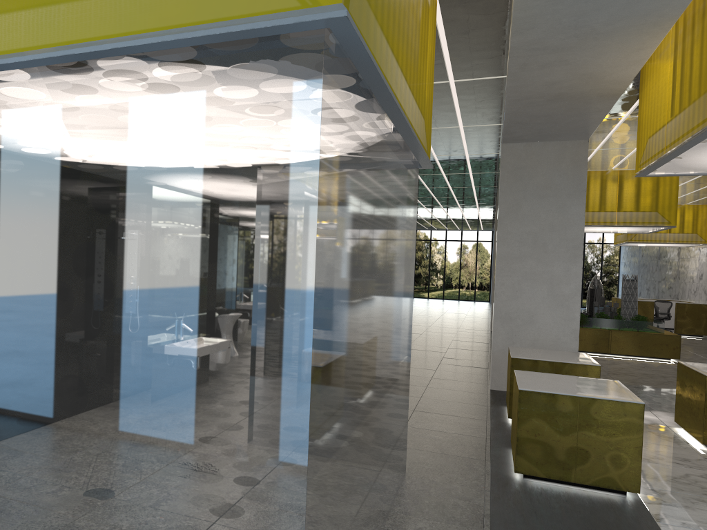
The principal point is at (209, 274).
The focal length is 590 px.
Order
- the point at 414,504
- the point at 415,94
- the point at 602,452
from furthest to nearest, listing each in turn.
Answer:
the point at 602,452, the point at 414,504, the point at 415,94

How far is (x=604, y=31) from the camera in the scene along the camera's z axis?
263 inches

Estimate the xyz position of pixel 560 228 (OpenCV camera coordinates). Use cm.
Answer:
(733, -94, 1231)

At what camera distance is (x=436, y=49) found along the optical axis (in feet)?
29.1

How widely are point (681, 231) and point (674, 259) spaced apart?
19.9 feet

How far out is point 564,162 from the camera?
12278 millimetres

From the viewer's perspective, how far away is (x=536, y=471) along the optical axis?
23.7 feet

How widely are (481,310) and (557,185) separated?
27831mm

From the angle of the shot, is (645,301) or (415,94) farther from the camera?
(645,301)

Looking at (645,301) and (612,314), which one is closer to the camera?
(612,314)

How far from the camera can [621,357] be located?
18825mm

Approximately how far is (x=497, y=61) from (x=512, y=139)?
3.62 meters

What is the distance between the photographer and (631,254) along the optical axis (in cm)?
4107

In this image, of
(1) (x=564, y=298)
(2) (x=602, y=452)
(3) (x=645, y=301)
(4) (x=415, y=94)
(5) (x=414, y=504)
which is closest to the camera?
(4) (x=415, y=94)

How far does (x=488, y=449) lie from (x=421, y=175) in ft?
47.0

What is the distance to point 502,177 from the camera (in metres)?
12.8

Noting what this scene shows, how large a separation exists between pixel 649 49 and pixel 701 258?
26.7 meters

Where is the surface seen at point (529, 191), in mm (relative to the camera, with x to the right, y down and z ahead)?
(6803, -1759, 12559)

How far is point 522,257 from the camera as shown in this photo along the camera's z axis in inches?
497

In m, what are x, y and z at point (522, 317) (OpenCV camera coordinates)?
(6.68, 0.94, 12.63)

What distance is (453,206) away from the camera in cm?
3101

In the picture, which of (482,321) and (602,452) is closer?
(602,452)

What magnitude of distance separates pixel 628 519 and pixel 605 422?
1.08m
